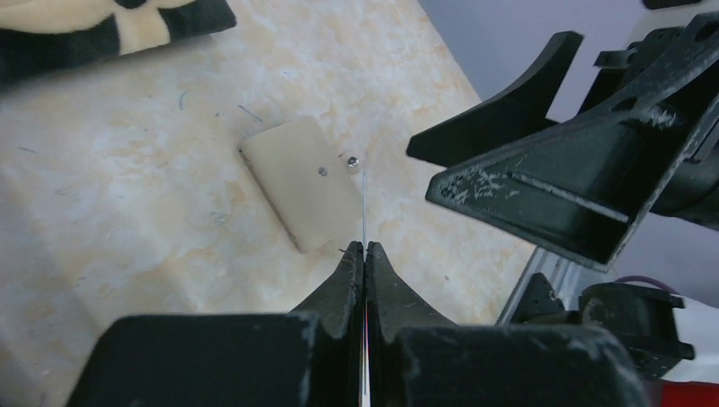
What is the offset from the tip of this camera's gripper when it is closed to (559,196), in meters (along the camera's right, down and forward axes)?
(0.082, -0.022, 0.005)

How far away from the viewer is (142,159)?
0.842 feet

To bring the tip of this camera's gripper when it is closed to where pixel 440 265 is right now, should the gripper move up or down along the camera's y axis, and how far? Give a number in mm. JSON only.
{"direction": "down", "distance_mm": 49}

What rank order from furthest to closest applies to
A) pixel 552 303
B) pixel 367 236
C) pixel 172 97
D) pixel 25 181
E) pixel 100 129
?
pixel 552 303
pixel 367 236
pixel 172 97
pixel 100 129
pixel 25 181

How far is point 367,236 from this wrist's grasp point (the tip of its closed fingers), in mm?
206

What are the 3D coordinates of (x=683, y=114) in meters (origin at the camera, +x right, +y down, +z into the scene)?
(0.118, -0.033, 0.134)

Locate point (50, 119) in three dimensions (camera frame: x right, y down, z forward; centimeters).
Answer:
(-20.2, -5.4, 23.2)

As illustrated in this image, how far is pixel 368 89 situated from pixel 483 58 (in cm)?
28.7

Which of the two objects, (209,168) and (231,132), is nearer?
(209,168)

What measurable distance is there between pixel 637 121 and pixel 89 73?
32.4 cm

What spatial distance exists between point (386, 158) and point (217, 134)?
180 mm

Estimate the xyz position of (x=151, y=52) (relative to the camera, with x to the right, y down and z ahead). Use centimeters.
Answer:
(-16.8, -11.9, 28.5)

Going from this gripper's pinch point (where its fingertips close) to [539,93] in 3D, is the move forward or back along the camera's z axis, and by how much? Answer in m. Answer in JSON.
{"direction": "forward", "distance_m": 0.074}

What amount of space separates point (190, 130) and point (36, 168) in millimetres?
97

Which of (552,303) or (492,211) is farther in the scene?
(552,303)

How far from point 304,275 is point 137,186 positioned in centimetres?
13.9

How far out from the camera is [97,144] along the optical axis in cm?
24.3

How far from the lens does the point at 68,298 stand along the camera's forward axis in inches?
8.25

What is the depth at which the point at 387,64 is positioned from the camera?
46.1 centimetres

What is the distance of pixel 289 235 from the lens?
1.007 ft

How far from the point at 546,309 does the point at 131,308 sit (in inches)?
18.36

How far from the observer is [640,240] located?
2.005ft

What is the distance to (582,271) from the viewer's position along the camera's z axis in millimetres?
588

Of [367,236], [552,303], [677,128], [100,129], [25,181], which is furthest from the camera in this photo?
[552,303]

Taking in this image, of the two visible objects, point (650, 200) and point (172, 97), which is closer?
point (650, 200)

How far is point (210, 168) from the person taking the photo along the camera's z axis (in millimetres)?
284

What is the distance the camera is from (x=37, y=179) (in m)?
0.218
